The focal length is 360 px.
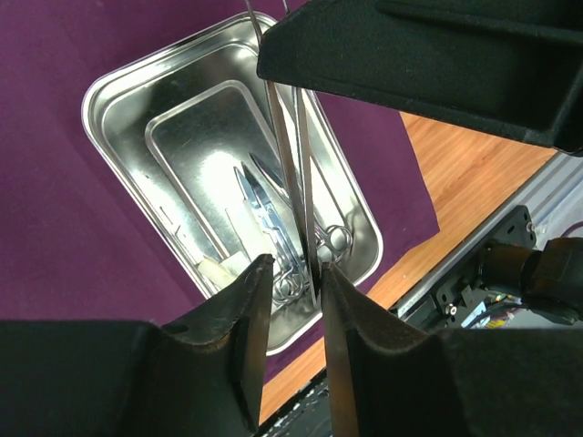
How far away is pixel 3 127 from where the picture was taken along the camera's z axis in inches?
9.13

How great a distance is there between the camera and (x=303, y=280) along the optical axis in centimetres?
34.5

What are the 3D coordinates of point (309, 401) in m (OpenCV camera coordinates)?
(0.013, 0.191, 0.375)

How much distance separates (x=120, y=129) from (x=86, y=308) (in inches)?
5.38

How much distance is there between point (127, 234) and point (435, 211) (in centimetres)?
33.4

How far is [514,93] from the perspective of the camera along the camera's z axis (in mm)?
92

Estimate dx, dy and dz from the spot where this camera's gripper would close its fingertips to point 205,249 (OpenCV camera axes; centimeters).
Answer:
(-7.7, 0.5, 15.2)

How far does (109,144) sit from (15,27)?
0.088 meters

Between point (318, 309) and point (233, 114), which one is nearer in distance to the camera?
point (233, 114)

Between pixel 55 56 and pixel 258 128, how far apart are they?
15.3cm

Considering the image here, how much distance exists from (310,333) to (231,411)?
28.2 centimetres

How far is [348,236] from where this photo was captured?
359 mm

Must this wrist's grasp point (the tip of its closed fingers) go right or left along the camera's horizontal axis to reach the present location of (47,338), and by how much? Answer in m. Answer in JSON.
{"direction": "left", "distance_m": 0.023}

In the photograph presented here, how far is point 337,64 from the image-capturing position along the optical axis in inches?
3.87

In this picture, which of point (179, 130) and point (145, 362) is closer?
point (145, 362)

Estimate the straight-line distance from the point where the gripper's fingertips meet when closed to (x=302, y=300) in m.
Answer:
0.202

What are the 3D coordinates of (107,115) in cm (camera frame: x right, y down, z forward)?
(-13.8, -7.8, 25.7)

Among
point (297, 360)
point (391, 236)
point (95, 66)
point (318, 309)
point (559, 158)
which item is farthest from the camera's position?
point (559, 158)

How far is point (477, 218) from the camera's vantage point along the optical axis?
0.463 meters

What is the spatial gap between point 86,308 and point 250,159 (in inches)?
6.88

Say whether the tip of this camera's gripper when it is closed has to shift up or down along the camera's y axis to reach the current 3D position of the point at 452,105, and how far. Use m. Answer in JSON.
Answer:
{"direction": "up", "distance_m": 0.050}

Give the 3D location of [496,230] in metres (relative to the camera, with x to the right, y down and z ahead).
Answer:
(0.267, 0.012, 0.471)

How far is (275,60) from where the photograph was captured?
0.101 m

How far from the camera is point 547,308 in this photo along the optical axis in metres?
0.365

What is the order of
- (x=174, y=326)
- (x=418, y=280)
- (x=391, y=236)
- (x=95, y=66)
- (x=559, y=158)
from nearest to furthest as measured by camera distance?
1. (x=174, y=326)
2. (x=95, y=66)
3. (x=391, y=236)
4. (x=418, y=280)
5. (x=559, y=158)

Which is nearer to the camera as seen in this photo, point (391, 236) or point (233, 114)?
point (233, 114)

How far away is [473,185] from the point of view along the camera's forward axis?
1.480 feet
